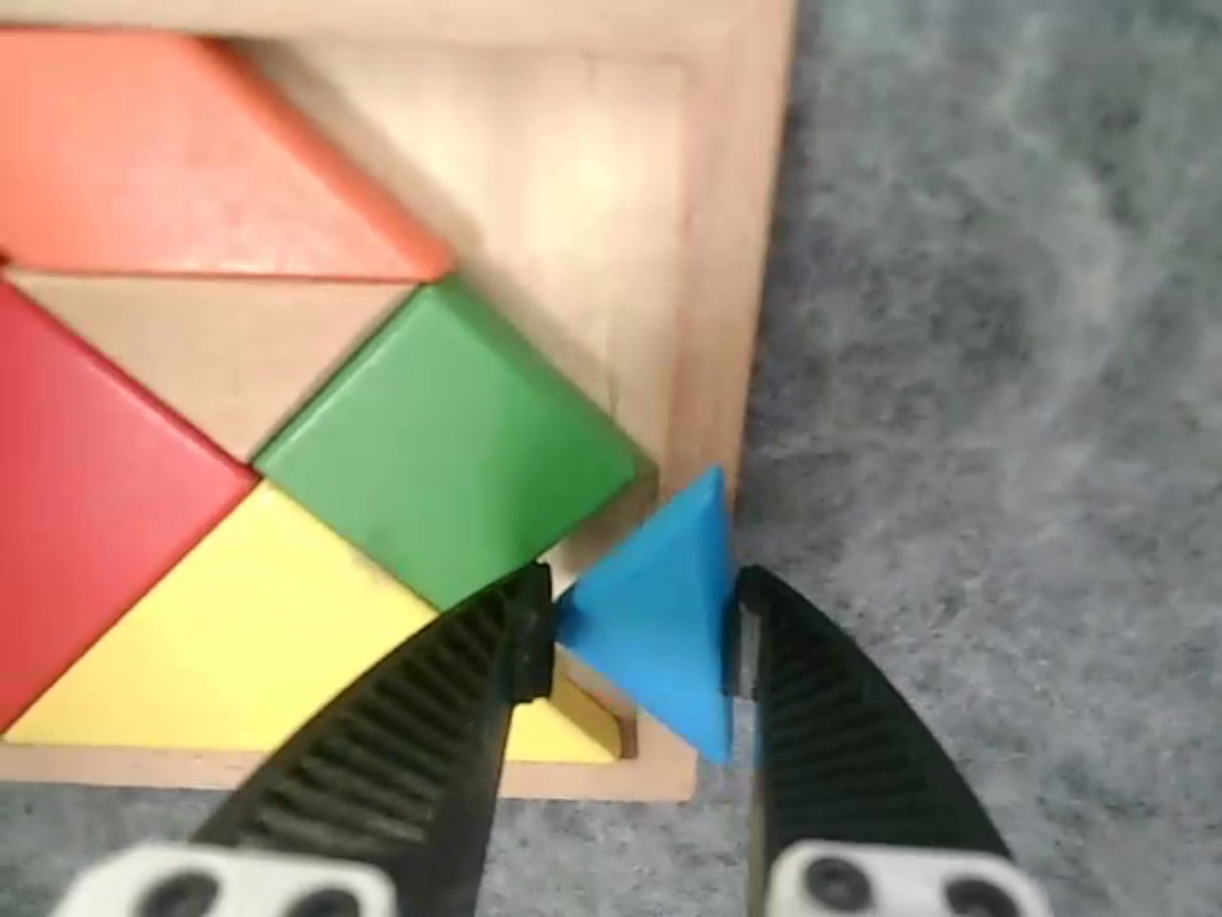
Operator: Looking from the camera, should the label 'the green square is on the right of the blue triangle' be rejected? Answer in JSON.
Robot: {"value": "yes"}
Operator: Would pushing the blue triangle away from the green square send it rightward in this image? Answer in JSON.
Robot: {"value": "yes"}
